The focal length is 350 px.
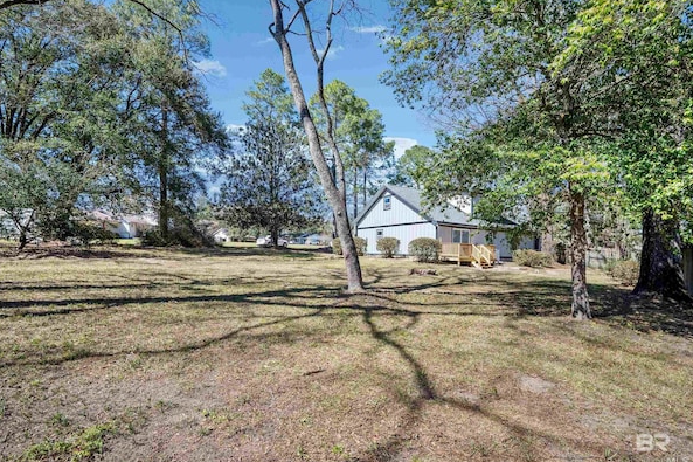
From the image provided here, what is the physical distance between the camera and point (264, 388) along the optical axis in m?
3.08

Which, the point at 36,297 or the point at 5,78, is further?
the point at 5,78

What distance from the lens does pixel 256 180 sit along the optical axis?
28.6 metres

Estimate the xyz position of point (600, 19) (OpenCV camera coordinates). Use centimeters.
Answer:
(293, -244, 417)

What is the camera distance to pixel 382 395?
302 cm

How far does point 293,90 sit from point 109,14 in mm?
6317

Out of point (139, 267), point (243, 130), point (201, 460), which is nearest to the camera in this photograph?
point (201, 460)

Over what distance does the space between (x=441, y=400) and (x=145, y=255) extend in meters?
15.2

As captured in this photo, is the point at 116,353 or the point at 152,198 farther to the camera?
the point at 152,198

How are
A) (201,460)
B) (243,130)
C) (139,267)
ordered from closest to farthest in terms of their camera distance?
(201,460), (139,267), (243,130)

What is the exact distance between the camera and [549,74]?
5463 millimetres

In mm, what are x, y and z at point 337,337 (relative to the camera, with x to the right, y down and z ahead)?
(-124, 1389, 4585)

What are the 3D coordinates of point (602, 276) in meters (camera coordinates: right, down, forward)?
(10.37, 1.86, 14.49)

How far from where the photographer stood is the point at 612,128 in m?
5.62

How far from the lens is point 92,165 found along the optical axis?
14.1 metres

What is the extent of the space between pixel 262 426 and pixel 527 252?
18.5 meters

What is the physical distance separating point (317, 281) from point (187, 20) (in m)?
19.3

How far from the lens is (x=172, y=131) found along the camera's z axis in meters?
20.8

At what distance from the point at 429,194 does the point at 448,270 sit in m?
8.35

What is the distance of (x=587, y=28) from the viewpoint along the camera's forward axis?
406 centimetres

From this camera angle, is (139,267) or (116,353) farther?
(139,267)

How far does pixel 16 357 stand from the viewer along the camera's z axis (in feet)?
11.2

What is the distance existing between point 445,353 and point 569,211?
3291 mm
